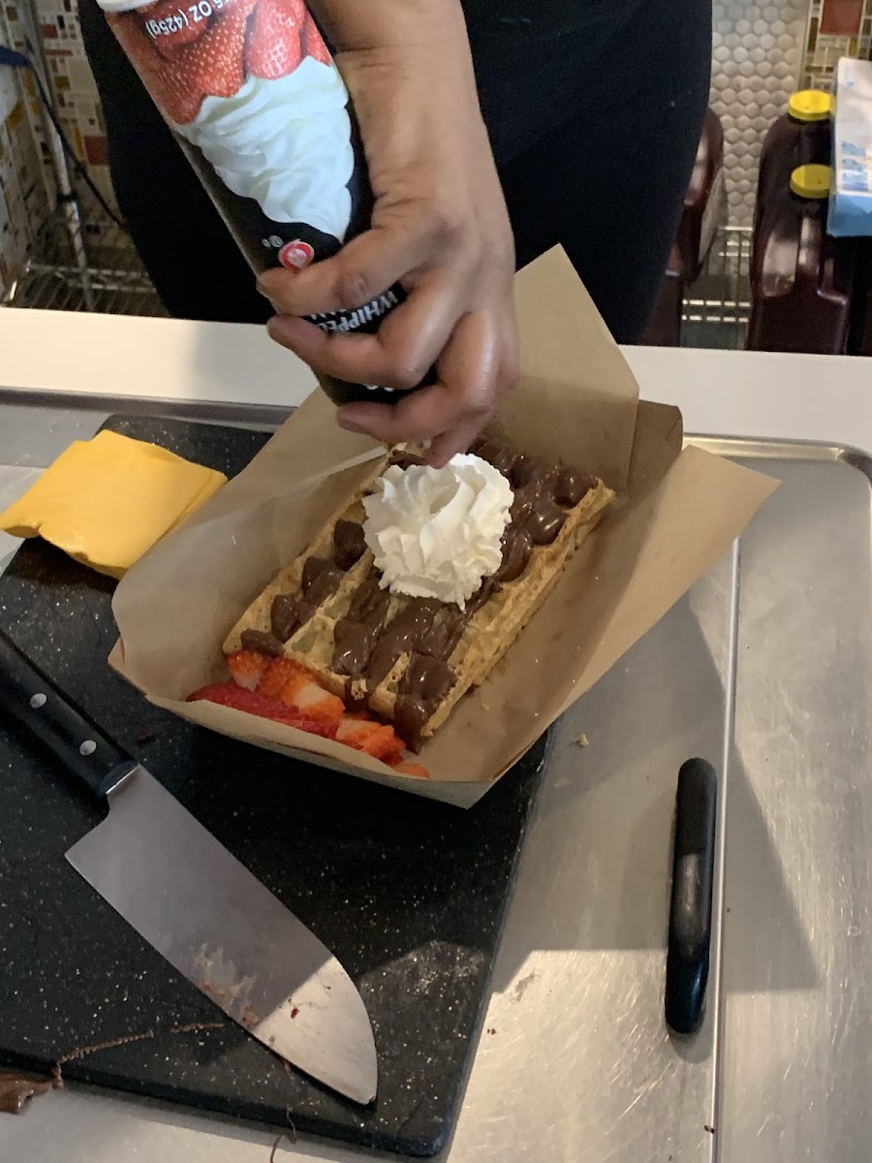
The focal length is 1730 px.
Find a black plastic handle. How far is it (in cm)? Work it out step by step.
Pixel: (691, 895)
Edge pixels: (684, 1031), (698, 760)
Size in the image = sqrt((698 - 684)^2 + (1031 - 760)^2) = 271 px
Real size: about 9.8 cm
Depth = focal length * real size / size in the image = 1730 * 9.8 / 271 = 62.6 cm
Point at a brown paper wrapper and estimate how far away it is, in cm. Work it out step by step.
Pixel: (565, 627)
Edge pixels: (114, 664), (769, 478)
Size in the image = sqrt((769 - 114)^2 + (664 - 478)^2) = 681 px
Real size: about 28.1 cm
Depth = focal length * real size / size in the image = 1730 * 28.1 / 681 = 71.4 cm
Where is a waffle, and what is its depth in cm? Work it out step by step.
Pixel: (420, 629)
Edge pixels: (228, 653), (611, 496)
Size in the image = sqrt((611 - 228)^2 + (653 - 496)^2) = 414 px
Real size: about 17.0 cm
Depth = focal length * real size / size in the image = 1730 * 17.0 / 414 = 71.0 cm
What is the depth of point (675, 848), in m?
0.639
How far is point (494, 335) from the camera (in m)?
0.630
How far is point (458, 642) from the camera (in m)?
0.702
